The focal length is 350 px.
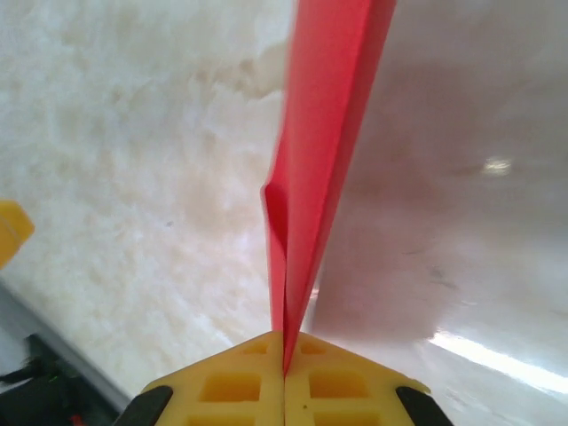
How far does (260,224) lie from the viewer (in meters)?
0.198

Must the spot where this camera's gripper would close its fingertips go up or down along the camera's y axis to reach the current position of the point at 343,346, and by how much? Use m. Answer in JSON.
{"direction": "down", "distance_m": 0.031}

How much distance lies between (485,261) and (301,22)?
133 mm

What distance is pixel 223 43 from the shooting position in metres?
0.196

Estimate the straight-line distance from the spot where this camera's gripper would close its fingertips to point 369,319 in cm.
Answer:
8.4

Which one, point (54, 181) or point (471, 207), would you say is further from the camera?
point (54, 181)

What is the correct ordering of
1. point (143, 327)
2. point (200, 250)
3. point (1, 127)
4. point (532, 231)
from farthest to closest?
point (1, 127)
point (143, 327)
point (200, 250)
point (532, 231)

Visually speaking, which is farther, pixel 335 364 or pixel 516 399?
pixel 516 399

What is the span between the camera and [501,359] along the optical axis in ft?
0.444

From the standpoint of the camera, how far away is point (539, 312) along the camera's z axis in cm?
12.6

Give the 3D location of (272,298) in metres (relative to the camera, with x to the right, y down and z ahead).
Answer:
(-0.007, 0.047, 0.199)

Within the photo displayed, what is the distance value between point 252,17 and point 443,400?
20.7 centimetres

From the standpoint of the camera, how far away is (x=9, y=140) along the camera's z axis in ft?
1.305

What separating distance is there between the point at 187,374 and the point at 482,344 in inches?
4.85

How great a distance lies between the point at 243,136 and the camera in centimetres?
19.6

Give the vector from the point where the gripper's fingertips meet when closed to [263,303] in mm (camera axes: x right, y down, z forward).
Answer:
(-13, 15, 110)

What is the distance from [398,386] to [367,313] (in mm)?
107

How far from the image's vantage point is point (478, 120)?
0.426 feet

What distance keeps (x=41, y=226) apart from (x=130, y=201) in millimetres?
181

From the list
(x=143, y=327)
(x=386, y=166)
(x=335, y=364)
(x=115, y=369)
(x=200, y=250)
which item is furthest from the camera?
(x=115, y=369)

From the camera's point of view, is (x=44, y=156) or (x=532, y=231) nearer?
(x=532, y=231)

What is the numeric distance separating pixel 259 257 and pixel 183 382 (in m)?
0.137

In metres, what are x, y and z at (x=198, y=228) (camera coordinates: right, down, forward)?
(-0.056, 0.008, 0.228)

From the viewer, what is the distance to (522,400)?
133 millimetres

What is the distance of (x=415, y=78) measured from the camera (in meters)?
0.141

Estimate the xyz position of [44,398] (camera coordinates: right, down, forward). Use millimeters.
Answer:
(-239, 181, 344)

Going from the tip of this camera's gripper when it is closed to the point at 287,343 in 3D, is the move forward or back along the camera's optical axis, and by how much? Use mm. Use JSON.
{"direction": "back", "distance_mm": 19}
